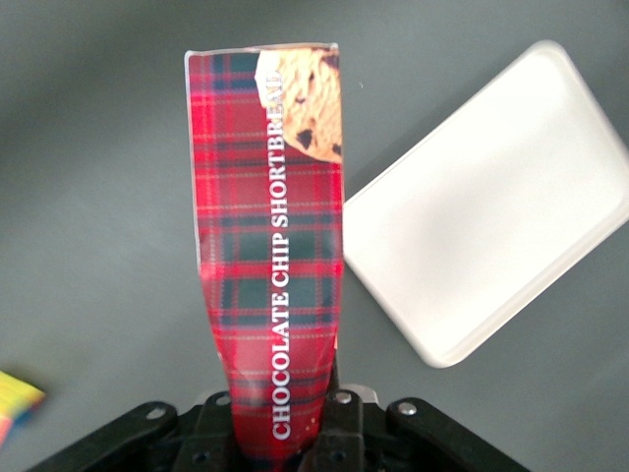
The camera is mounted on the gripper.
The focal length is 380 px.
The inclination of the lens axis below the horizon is 82°.
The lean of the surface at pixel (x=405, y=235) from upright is 89°.
